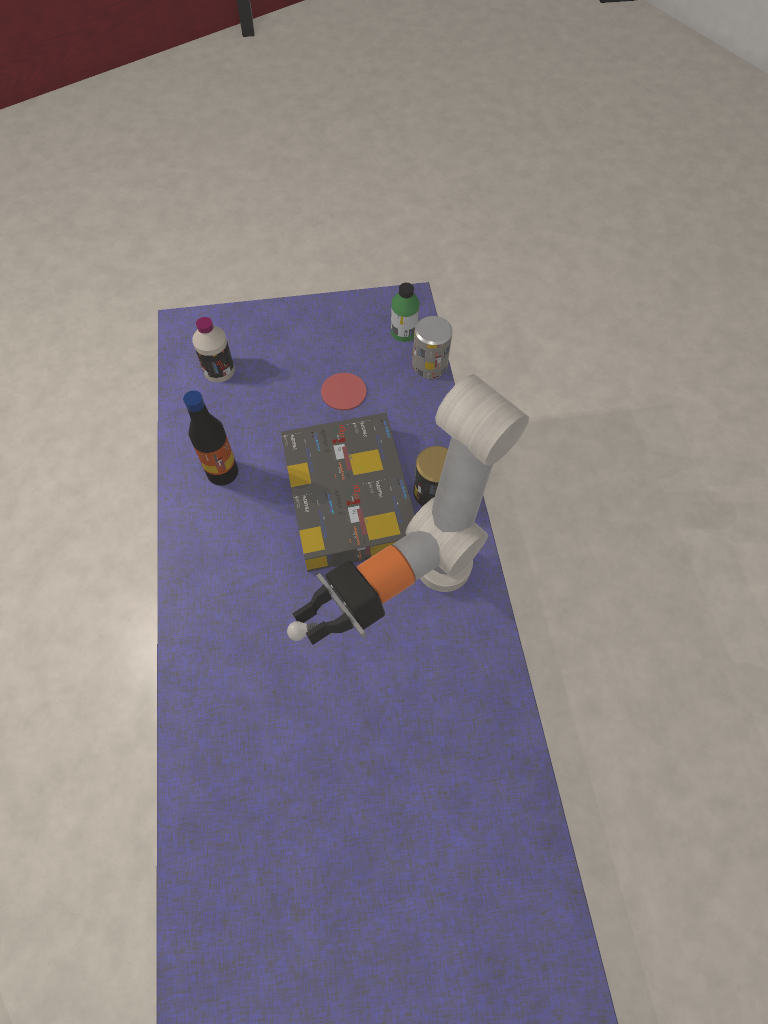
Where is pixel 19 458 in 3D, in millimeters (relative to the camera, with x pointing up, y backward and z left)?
(165, -2018, 1124)

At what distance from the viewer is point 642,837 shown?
5.120 feet

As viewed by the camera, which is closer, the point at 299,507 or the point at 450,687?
the point at 450,687

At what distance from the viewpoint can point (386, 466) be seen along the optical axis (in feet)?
3.911

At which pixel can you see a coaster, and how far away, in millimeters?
(343, 391), 1335 millimeters

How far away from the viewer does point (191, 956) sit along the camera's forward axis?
89.8cm

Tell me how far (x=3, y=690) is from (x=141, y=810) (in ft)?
1.619

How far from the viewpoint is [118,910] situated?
147.9cm

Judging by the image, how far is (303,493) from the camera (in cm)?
116.4

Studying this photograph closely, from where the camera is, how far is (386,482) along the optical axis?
117.7 cm

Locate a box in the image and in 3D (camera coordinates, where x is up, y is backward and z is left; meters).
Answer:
[346,489], at (0.040, -1.169, 0.067)

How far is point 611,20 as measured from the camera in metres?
3.197

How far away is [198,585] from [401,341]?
2.179 ft

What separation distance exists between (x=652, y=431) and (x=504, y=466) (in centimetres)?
50.4

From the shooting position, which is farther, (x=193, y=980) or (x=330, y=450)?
(x=330, y=450)

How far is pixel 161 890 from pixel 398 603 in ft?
1.806

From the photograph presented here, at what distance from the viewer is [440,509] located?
0.825 metres

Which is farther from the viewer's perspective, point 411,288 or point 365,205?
point 365,205

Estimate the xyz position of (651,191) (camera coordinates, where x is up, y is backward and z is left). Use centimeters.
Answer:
(128.5, -262.4, -107.3)
